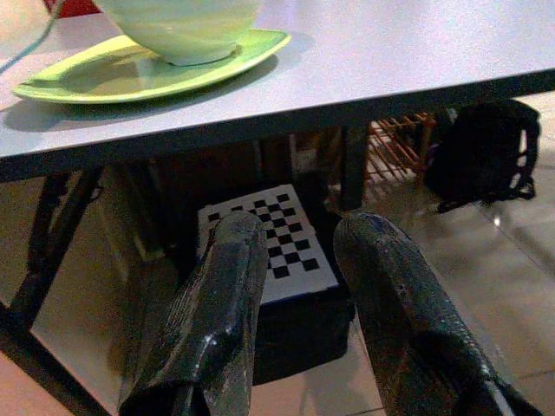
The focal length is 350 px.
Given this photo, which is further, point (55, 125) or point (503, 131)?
point (503, 131)

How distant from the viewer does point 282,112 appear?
0.734 ft

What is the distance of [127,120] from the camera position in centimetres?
24.1

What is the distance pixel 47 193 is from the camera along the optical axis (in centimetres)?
40.0

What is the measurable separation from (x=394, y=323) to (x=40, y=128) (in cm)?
26.9

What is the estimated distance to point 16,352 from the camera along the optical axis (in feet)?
1.311

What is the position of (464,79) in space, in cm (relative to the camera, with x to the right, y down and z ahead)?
(12.8, -8.4, 23.3)

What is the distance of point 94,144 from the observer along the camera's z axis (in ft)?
0.718

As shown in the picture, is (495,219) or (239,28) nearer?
(239,28)

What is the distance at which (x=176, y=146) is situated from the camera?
22.6 cm

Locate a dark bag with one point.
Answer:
(486,157)

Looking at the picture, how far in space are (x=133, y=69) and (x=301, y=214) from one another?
1.801 ft

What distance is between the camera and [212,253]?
0.074 metres

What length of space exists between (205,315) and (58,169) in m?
0.210

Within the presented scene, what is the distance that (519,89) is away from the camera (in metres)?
0.242

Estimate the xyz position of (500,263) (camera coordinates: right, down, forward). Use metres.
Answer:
(0.585, 0.152, 0.897)

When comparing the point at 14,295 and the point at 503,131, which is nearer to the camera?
the point at 14,295

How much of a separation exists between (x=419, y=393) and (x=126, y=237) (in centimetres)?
100.4
